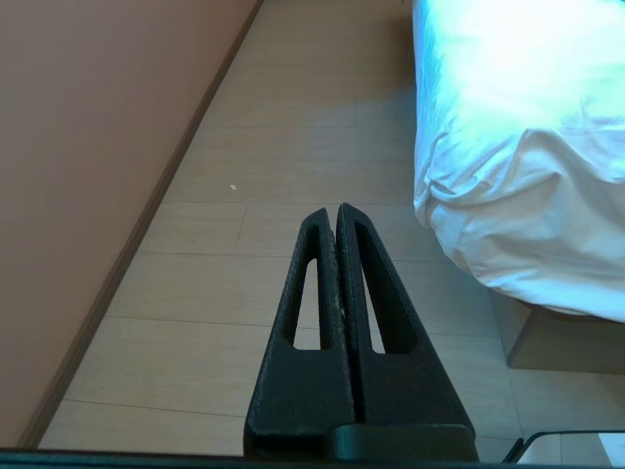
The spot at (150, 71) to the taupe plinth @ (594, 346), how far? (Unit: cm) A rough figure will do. 119 cm
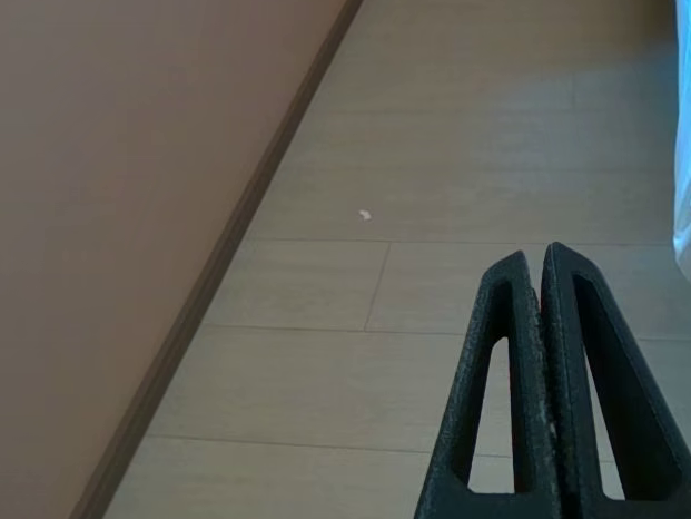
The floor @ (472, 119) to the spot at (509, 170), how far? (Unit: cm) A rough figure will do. 19 cm
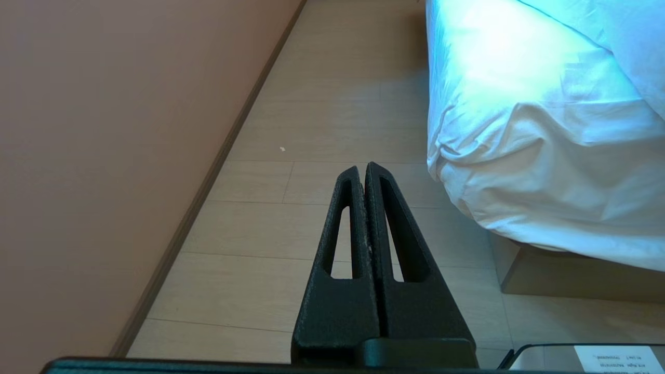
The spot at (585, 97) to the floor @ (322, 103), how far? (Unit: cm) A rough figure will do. 114 cm
